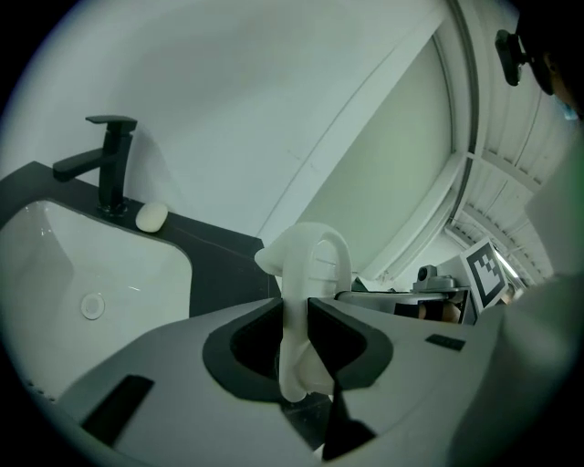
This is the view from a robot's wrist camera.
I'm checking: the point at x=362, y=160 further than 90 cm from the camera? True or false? false
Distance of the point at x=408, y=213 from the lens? 128.6 cm
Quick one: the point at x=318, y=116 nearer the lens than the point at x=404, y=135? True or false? true
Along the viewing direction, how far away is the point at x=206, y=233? 29.9 cm
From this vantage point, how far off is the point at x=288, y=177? 34.3 cm
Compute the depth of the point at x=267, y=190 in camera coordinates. 34.1 cm
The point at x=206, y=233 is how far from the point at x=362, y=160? 72.0 cm
